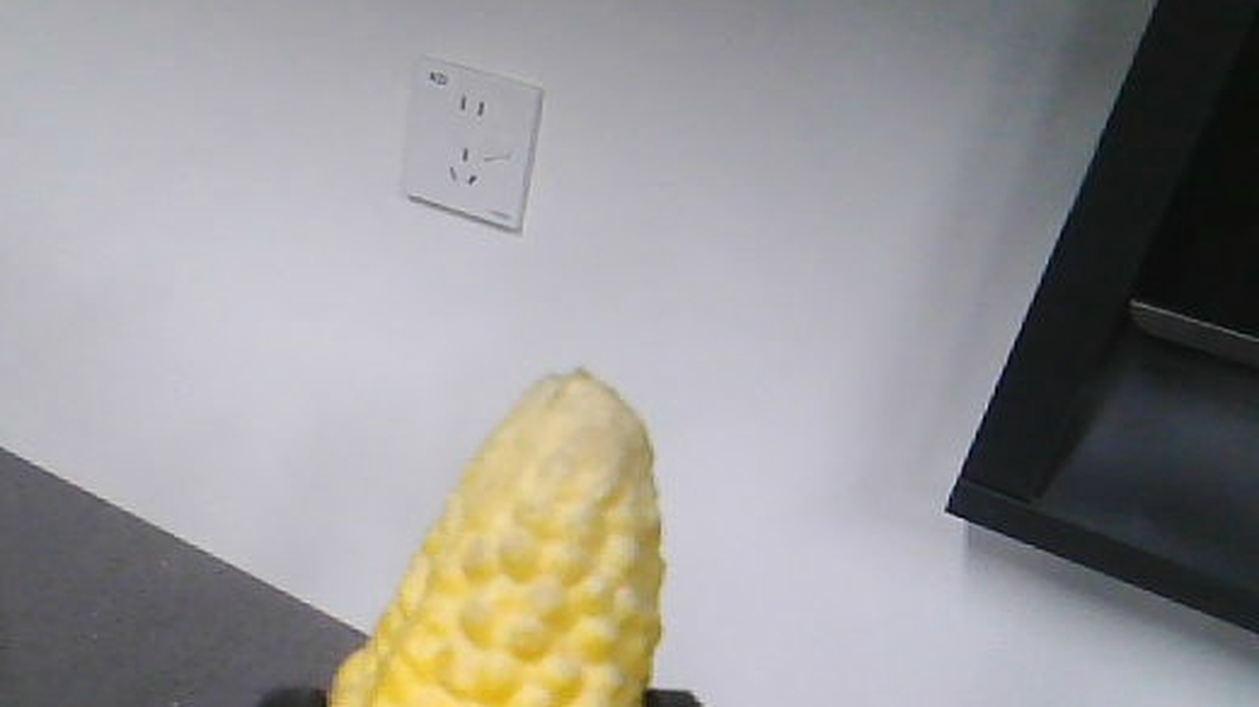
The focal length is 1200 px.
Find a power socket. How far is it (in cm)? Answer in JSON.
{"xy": [470, 146], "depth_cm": 74.8}
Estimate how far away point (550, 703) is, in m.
0.101
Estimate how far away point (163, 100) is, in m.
0.865
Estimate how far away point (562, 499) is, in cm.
10.4
